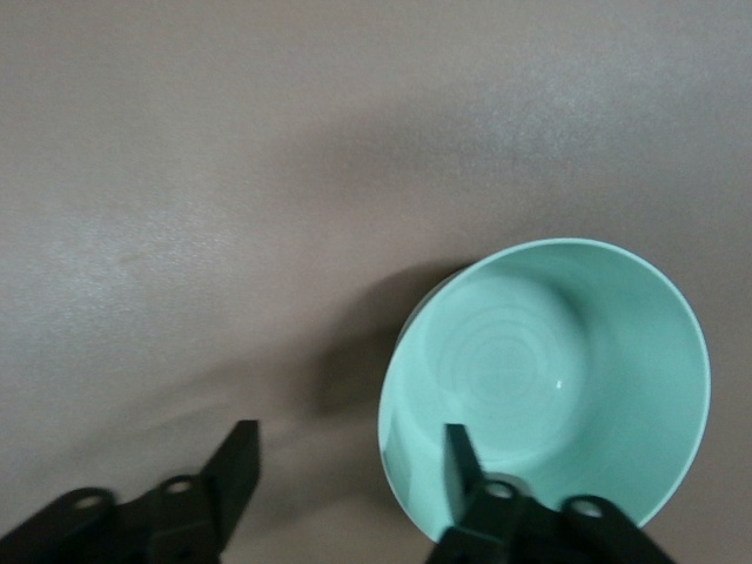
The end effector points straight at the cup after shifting 8.9 centimeters right and 3.3 centimeters up.
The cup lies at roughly 19.8 centimeters from the camera.
